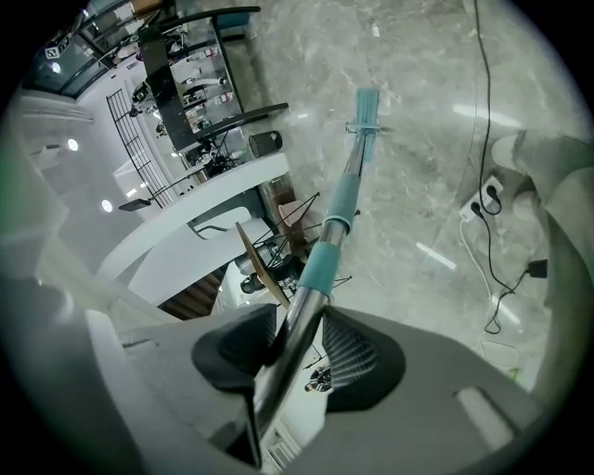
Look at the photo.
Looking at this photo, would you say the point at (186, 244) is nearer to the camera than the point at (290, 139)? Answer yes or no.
no

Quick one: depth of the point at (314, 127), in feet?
It's 2.6 feet away.

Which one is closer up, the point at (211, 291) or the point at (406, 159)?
The point at (406, 159) is nearer the lens.

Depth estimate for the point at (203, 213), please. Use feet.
About 5.0 feet from the camera.

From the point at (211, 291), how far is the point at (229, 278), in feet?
Around 2.1 feet.

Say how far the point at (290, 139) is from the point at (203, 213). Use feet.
It's about 4.3 feet.

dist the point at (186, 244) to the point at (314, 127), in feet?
Just about 7.1 feet.

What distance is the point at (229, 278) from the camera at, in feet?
It's about 11.6 feet away.

